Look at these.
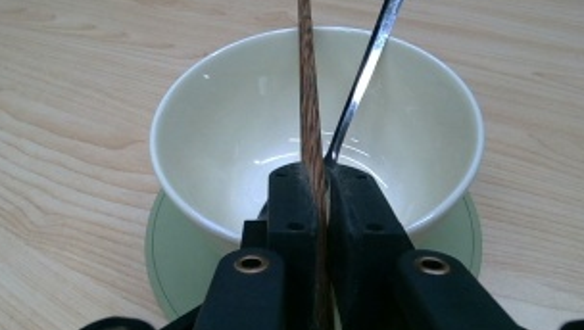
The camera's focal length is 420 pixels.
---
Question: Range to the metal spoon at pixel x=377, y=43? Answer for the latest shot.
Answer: 18.6 cm

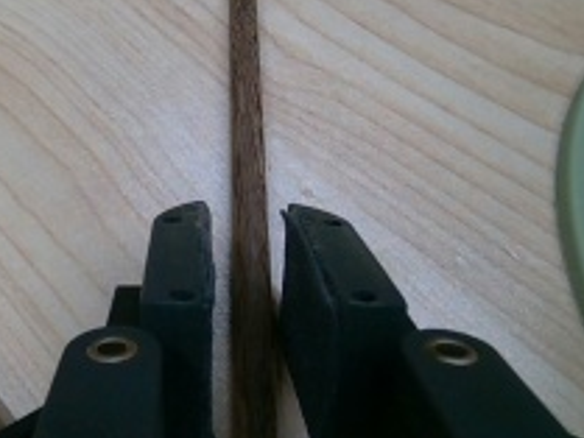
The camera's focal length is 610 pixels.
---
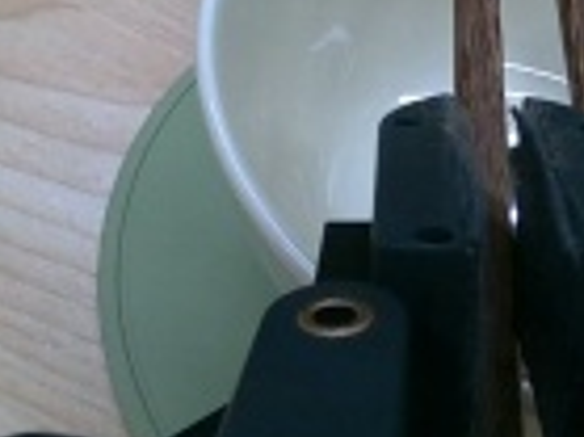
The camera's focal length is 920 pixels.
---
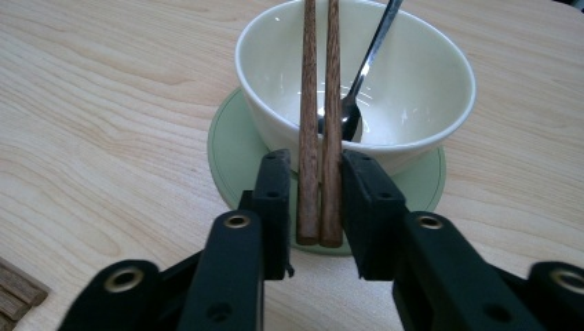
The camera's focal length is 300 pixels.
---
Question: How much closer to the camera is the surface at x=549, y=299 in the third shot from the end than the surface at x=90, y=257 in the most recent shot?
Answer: 3.2 cm

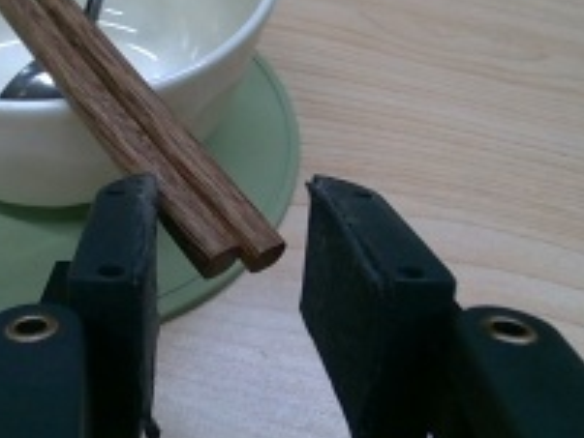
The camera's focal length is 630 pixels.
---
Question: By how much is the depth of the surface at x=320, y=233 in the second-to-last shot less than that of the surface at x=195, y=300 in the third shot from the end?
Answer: 9.2 cm

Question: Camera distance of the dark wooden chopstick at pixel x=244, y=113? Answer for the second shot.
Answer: 13.2 cm

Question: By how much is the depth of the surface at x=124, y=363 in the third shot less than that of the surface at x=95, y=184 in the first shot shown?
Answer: 5.7 cm

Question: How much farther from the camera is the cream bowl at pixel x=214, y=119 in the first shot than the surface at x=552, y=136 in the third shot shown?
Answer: 9.5 cm

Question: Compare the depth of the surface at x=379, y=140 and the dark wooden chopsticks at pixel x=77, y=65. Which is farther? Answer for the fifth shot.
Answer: The surface at x=379, y=140

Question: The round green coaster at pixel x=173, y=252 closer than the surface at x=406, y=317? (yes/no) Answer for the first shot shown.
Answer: No

